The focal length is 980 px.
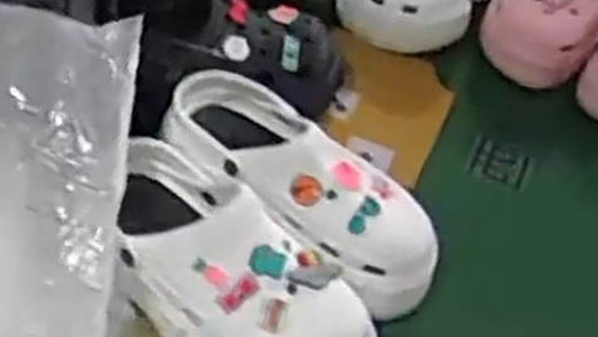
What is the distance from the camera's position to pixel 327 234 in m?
0.78

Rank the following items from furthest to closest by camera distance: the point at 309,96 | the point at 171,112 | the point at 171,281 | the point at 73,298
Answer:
1. the point at 309,96
2. the point at 171,112
3. the point at 171,281
4. the point at 73,298

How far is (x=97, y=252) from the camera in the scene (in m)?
0.67

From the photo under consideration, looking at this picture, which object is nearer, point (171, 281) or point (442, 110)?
point (171, 281)

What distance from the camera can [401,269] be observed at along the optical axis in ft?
2.57

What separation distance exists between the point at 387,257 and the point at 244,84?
203mm

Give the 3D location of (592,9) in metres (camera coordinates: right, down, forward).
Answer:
(0.314, -0.171, 1.062)

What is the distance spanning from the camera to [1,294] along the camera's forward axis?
2.094 feet

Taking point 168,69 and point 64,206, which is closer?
point 64,206

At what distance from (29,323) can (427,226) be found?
33.6 cm

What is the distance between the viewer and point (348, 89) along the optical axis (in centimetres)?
101.3

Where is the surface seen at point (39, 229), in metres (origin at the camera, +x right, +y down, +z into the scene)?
(-0.177, 0.042, 0.666)

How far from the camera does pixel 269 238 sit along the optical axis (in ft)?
2.41

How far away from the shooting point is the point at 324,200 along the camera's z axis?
785mm

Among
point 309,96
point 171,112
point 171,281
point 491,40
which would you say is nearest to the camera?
point 171,281

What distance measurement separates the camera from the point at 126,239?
28.73 inches

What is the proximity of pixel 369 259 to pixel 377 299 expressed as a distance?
3.2 cm

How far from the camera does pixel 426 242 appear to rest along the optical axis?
0.80 metres

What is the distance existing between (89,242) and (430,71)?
0.52 metres

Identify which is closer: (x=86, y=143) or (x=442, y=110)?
(x=86, y=143)

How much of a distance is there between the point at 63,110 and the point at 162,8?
0.22m

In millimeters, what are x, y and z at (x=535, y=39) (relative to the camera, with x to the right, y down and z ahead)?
(250, -137, 1046)

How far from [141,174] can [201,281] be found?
5.41 inches
